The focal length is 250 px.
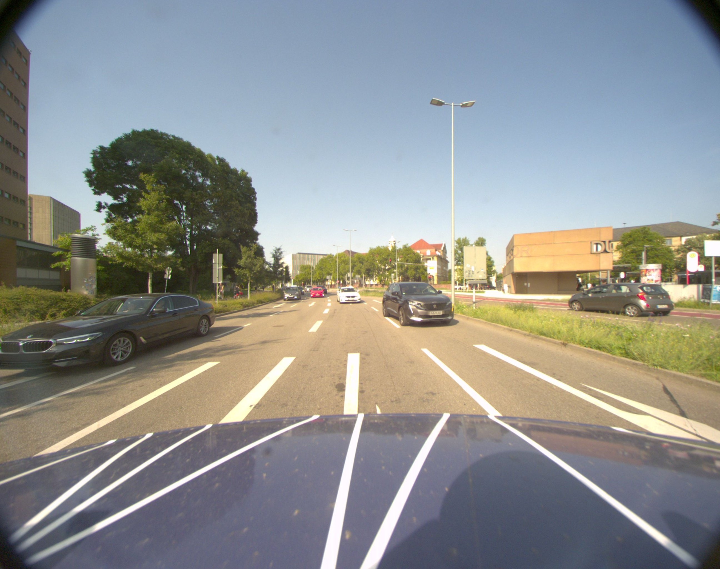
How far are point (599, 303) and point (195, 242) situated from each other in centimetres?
3560

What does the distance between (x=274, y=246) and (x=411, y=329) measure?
1123 inches

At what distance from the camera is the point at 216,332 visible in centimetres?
976

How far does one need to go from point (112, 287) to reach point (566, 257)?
171ft

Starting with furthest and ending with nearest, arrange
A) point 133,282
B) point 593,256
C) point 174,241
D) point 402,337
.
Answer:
point 133,282 > point 593,256 > point 174,241 > point 402,337

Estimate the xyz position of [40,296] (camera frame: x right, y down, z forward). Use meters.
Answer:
(-14.83, 0.43, 11.70)

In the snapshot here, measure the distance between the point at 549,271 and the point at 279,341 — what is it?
109 feet

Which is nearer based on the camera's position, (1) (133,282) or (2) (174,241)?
(2) (174,241)

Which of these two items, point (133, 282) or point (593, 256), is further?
point (133, 282)

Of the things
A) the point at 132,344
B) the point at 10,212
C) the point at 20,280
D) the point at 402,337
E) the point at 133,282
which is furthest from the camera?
the point at 10,212

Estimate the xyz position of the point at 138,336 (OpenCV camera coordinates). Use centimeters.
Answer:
(-508, 113, 576)

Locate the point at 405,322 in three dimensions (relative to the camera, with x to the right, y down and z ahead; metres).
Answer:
(1.64, 1.29, 9.37)

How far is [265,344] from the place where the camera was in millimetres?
7444

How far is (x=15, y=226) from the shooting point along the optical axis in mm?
36305

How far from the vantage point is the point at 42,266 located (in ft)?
68.9

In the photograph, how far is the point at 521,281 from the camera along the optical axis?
3411cm

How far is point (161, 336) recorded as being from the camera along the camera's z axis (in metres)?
6.45

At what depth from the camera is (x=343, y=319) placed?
12318mm

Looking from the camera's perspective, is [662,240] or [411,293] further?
[662,240]

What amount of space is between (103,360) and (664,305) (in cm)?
1790

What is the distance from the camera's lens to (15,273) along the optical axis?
18.1m

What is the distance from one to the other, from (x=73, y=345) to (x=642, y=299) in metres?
17.9

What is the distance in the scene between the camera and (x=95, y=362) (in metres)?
4.79
